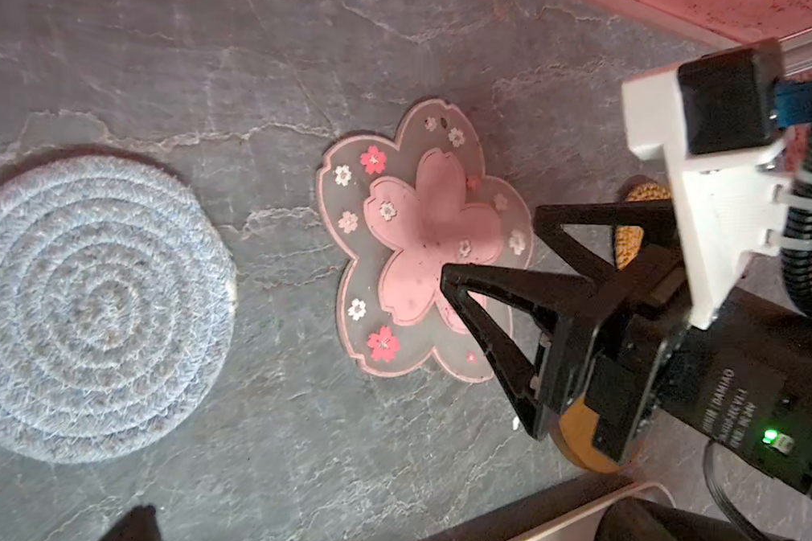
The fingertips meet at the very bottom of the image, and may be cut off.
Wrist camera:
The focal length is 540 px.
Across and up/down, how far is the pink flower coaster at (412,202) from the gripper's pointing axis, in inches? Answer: The in-plane displacement from the gripper axis to the pink flower coaster at (412,202) amounts to 0.7 in to the right and 1.6 in down.
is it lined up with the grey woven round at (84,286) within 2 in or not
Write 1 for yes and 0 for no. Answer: 0
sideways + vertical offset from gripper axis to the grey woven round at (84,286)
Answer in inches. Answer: Aligning the claw with the grey woven round at (84,286) in the gripper's own frame takes 4.5 in to the left and 1.0 in down.
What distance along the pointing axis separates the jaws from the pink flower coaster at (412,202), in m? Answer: About 0.214 m, forward only.
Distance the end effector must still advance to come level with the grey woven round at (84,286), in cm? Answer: 11.2 cm.
